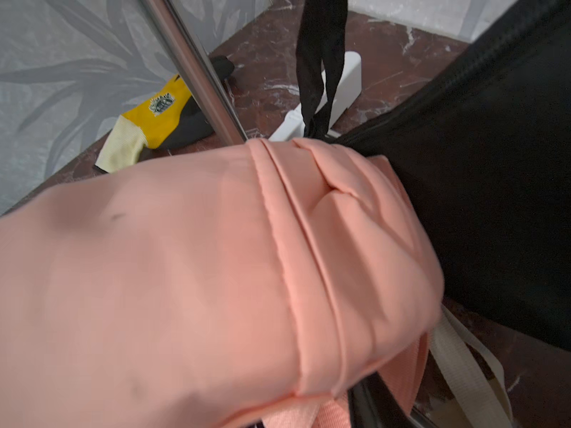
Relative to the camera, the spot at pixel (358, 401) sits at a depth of 6.5 cm.
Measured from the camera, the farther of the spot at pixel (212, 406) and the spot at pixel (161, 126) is the spot at pixel (161, 126).
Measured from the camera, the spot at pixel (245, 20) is 53.3 cm away.
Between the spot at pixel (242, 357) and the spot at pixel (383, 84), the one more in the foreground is the spot at pixel (242, 357).
